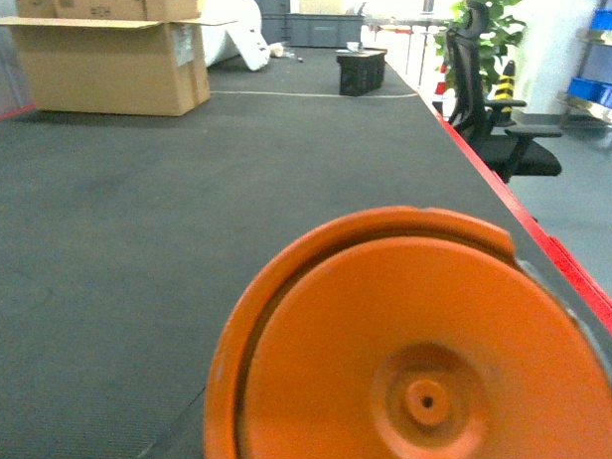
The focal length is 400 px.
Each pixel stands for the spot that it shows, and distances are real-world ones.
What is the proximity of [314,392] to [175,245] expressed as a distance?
20.31 inches

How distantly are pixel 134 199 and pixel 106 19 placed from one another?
0.682 metres

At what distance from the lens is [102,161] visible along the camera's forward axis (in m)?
0.869

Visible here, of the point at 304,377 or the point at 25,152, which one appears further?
the point at 25,152

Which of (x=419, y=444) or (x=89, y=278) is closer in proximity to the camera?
(x=419, y=444)

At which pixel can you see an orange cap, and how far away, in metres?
(414, 351), 0.095 metres

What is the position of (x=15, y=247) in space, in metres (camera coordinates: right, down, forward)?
(-0.408, 0.026, 0.565)

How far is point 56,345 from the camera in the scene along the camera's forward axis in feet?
1.342

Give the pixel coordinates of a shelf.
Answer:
[592, 107]

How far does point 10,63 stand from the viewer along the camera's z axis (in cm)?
124.2

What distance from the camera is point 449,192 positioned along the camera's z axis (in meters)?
0.760

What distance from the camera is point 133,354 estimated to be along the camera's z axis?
1.311 feet

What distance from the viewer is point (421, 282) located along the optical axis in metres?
0.095

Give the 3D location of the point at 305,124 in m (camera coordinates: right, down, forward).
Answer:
(-0.001, -0.294, 1.133)

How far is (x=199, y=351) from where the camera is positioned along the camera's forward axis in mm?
404

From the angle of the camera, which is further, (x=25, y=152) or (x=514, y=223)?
(x=25, y=152)

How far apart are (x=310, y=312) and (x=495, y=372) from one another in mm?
46

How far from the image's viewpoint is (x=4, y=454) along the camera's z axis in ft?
1.037

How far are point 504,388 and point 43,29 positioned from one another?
1.375 metres
